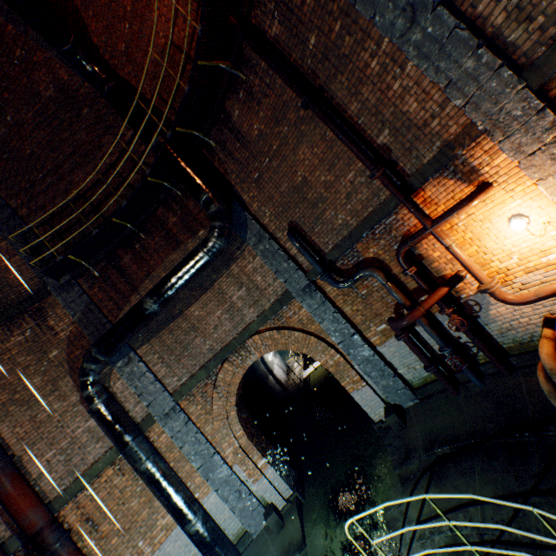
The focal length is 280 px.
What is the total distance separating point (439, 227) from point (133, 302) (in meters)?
8.58

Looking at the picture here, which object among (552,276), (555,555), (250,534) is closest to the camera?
(555,555)

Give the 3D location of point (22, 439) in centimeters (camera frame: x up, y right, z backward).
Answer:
(-406, -645, -701)

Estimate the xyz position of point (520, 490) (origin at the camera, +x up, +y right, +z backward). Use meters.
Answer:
(-3.42, 3.91, -4.47)

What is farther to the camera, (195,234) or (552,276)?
(195,234)

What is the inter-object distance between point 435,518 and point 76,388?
9.11 metres

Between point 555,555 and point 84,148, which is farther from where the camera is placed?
point 84,148

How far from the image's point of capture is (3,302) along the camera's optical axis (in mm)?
8039

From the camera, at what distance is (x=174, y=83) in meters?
7.61

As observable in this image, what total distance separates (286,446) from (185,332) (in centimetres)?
658

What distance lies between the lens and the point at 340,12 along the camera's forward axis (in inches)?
184

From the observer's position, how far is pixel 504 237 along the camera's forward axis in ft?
16.2

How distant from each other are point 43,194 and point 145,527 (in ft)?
33.0

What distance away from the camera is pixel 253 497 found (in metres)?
7.95

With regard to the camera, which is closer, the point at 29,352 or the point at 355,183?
the point at 355,183

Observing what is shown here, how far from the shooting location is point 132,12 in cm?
695

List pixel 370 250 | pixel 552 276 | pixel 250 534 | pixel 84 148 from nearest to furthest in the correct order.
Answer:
pixel 552 276 < pixel 370 250 < pixel 250 534 < pixel 84 148

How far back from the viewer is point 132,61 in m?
7.61

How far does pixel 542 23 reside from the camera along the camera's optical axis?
3.19m

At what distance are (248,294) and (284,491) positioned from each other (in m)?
5.95

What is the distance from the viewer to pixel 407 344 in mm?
6773

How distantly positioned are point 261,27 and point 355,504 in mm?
11202

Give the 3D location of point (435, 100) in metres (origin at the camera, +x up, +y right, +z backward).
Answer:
(2.85, 2.53, -4.46)
